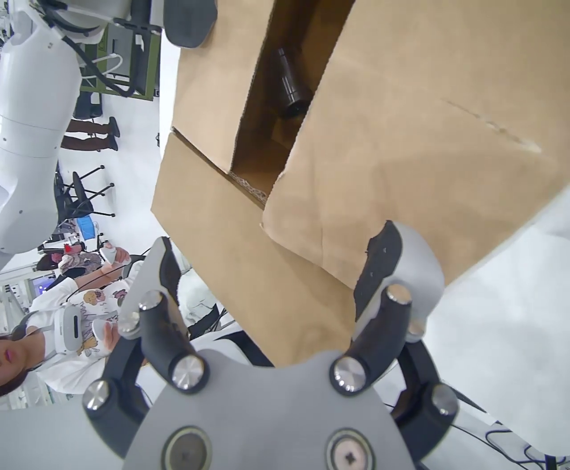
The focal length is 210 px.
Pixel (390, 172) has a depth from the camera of 11cm.
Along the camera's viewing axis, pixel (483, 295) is 23cm out.
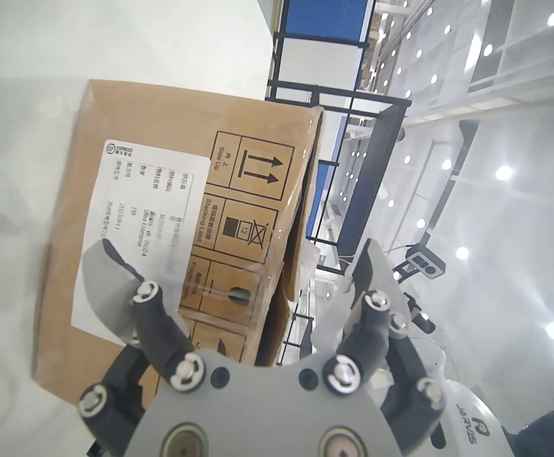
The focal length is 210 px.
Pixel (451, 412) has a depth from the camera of 34cm.
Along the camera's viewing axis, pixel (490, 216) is 327cm out.
